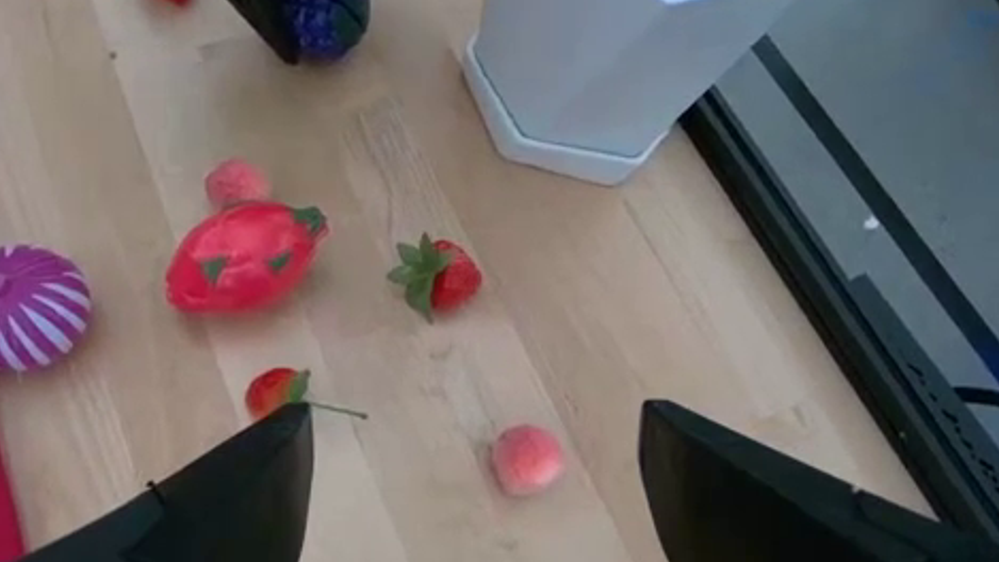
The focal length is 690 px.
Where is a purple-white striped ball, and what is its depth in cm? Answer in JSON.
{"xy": [18, 299], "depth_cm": 27.6}
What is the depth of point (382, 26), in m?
0.414
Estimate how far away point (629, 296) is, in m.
0.364
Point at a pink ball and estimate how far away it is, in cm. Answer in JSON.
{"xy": [525, 456], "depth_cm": 30.2}
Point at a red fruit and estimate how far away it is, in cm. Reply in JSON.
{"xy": [246, 254], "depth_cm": 29.5}
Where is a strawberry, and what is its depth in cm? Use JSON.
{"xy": [435, 273], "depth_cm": 32.4}
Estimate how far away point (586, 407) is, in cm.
33.6
